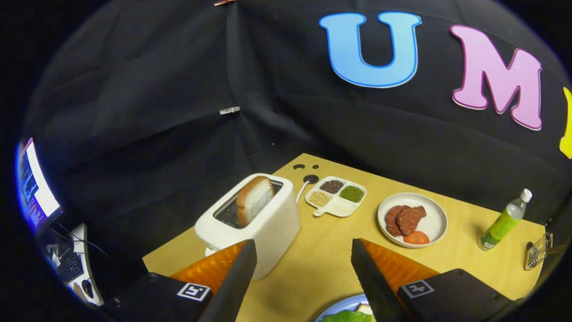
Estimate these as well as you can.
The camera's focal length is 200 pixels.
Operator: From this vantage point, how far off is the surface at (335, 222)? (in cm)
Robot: 47
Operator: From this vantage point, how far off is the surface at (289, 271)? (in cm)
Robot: 36
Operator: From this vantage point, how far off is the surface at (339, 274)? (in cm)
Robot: 33
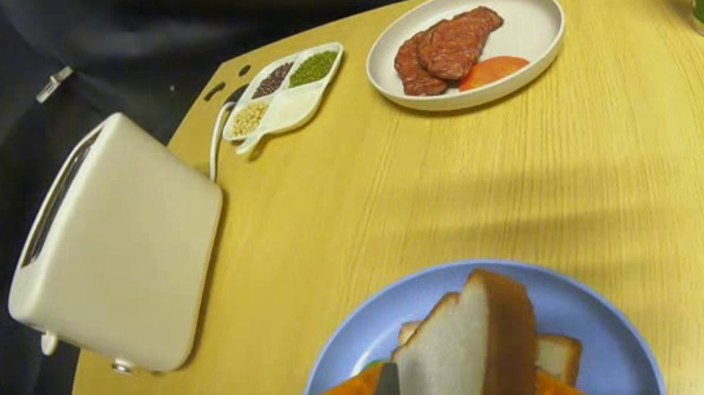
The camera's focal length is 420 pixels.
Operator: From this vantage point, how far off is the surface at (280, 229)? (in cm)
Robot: 38
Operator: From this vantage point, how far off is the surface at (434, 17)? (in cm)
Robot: 44
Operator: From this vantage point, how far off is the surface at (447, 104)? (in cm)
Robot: 34
